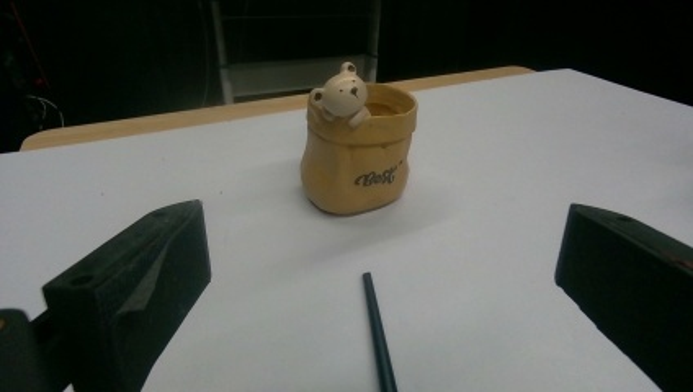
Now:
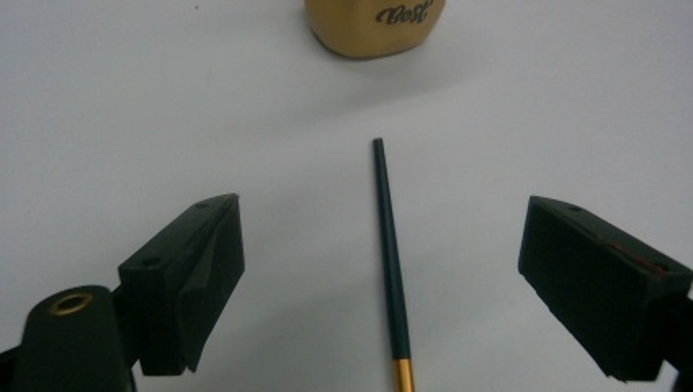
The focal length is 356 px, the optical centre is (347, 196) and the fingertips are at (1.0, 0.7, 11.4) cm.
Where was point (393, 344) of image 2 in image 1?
out of view
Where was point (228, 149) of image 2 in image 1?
[234, 292]
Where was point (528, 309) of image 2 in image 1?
out of view
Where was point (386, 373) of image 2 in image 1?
out of view
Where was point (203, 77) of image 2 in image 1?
[220, 240]
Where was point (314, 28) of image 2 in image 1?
[309, 197]
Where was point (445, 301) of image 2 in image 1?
out of view
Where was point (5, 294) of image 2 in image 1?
out of view
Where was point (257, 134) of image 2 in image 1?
[261, 279]
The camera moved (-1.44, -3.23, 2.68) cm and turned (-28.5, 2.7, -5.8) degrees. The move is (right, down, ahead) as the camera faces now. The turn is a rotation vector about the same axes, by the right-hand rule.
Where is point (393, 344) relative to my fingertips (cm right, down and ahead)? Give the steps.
In image 1: out of view, so can't triangulate
Depth by eye ≈ 14.7 cm
Right of the camera = (x − centre x) × depth ÷ focal length = (393 − 347) × 14.7 ÷ 356 = 1.9 cm
Down from the camera = (y − centre y) × depth ÷ focal length = (344 − 196) × 14.7 ÷ 356 = 6.1 cm
From the fingertips = (right, down, depth) − fingertips = (1.9, 6.1, 14.7) − (1.0, 0.7, 11.4) = (0.9, 5.4, 3.3) cm
Would the fingertips close on that exact spot? no
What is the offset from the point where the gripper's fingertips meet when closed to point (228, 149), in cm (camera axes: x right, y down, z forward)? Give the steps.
In image 1: (234, 292)
Lens distortion: small
Without the rotation = (234, 292) rotated by (28.5, -2.7, 5.8) degrees = (215, 98)
Parallax in y = 98 − 149 = -51 px
Pixels from centre = 98 − 196 = -98 px
Depth = (focal length × move down − pixels from centre × move ahead) ÷ parallax = (356 × (-3.23) − (-98) × 2.68) ÷ (-51) = (-1149.88 − (-262.64)) ÷ (-51) = -887.24 ÷ (-51) = 17.4 cm
Right of the camera = (x − centre x) × depth ÷ focal length = (228 − 347) × 17.4 ÷ 356 = -5.8 cm
Down from the camera = (y − centre y) × depth ÷ focal length = (149 − 196) × 17.4 ÷ 356 = -2.3 cm
From the fingertips = (right, down, depth) − fingertips = (-5.8, -2.3, 17.4) − (1.0, 0.7, 11.4) = (-6.8, -3.0, 6.0) cm
Would the fingertips close on that exact spot? no
